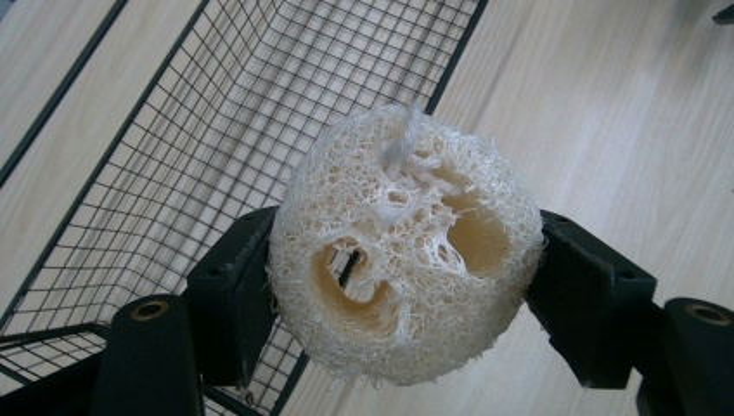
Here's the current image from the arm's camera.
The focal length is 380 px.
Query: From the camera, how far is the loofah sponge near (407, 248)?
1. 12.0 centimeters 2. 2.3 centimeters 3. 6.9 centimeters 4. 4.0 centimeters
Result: 3. 6.9 centimeters
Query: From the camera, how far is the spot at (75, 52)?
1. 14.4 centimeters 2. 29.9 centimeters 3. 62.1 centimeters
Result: 2. 29.9 centimeters
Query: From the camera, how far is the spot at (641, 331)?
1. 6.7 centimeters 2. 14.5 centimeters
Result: 1. 6.7 centimeters
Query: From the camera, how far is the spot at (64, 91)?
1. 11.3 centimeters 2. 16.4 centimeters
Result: 2. 16.4 centimeters
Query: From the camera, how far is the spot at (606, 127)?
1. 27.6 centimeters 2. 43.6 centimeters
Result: 1. 27.6 centimeters
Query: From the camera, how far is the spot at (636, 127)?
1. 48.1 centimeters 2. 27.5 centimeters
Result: 2. 27.5 centimeters
